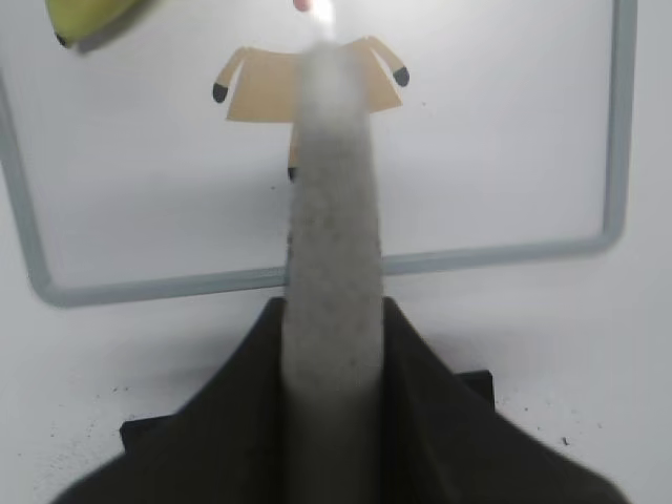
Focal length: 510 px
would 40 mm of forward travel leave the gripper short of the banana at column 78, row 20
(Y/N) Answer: Y
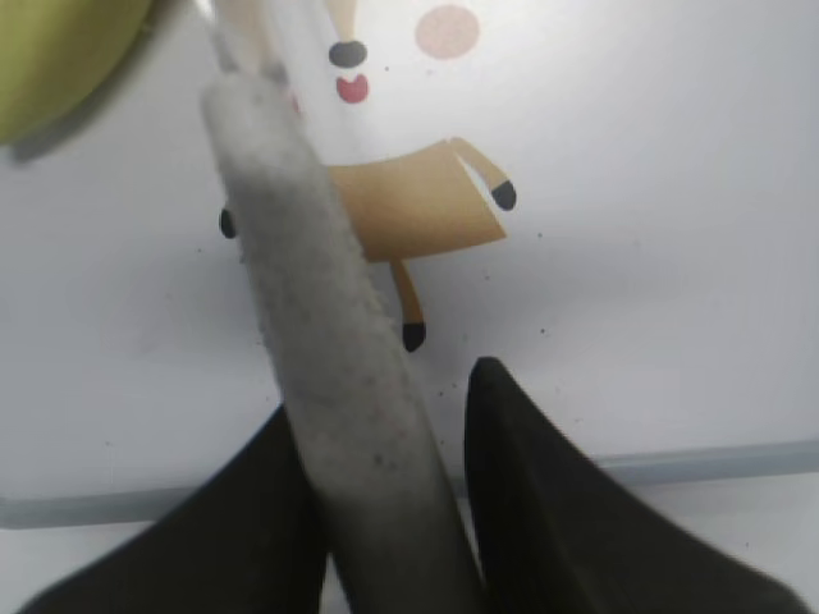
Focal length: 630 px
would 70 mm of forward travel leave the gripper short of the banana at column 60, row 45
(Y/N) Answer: N
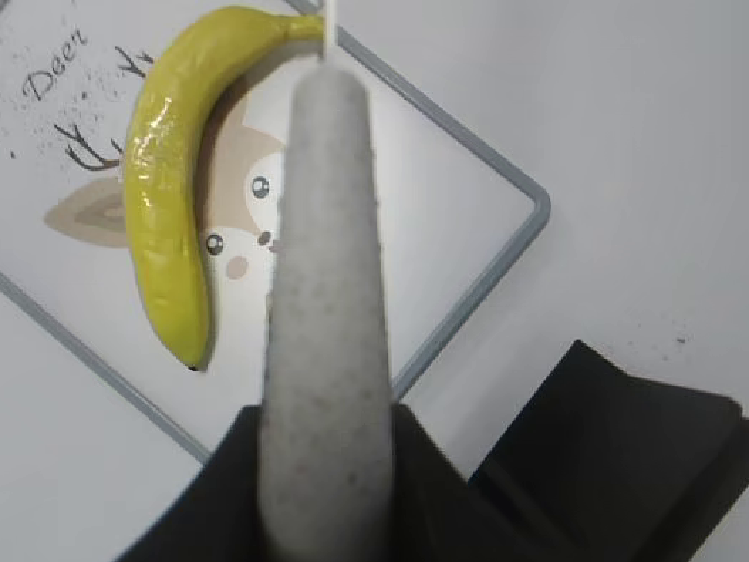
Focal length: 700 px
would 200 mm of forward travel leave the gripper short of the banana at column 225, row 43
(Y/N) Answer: Y
